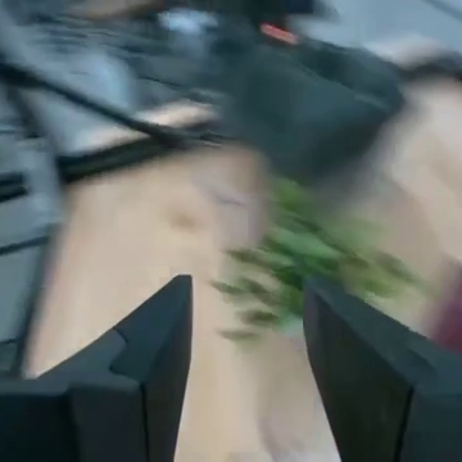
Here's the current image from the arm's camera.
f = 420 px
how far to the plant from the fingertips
Approx. 23.6 cm
